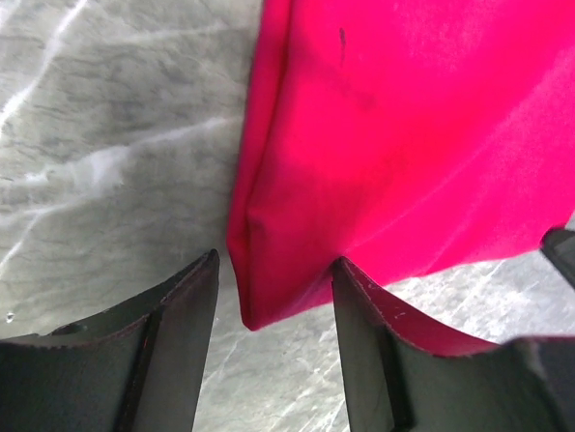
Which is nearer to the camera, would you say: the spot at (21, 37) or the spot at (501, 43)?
spot at (21, 37)

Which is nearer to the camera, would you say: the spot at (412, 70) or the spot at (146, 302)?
spot at (146, 302)

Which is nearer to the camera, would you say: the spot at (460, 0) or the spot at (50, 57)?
spot at (50, 57)

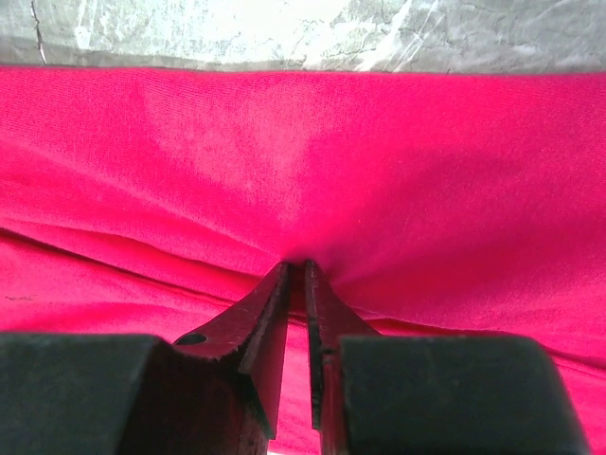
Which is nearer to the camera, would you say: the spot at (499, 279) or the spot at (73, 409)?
spot at (73, 409)

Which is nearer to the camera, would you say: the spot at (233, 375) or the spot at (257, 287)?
spot at (233, 375)

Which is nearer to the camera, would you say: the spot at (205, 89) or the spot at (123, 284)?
spot at (205, 89)

